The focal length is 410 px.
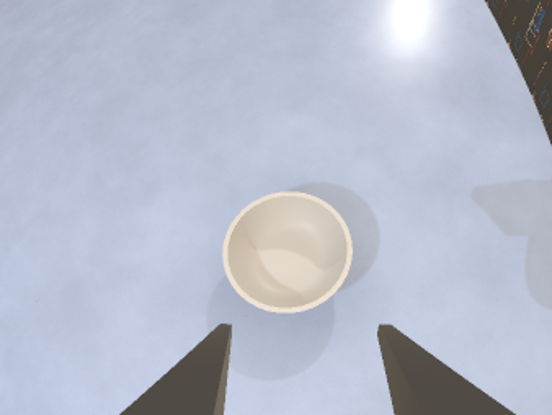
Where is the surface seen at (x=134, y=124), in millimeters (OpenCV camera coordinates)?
(-115, -66, 318)

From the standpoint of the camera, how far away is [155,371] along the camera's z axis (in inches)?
9.07

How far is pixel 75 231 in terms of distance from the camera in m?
0.279

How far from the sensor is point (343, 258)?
0.761 feet

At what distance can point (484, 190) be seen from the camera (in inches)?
10.24

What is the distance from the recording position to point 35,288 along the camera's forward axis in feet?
0.857

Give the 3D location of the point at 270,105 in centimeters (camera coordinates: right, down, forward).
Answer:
(-0.4, -7.8, 31.1)

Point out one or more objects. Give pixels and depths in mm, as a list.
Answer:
- bowl (288,252): 253 mm

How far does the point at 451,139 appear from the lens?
28.1 centimetres

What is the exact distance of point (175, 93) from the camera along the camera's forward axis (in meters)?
0.328

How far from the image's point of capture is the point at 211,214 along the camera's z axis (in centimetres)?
27.4

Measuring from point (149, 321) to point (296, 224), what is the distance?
11.1cm
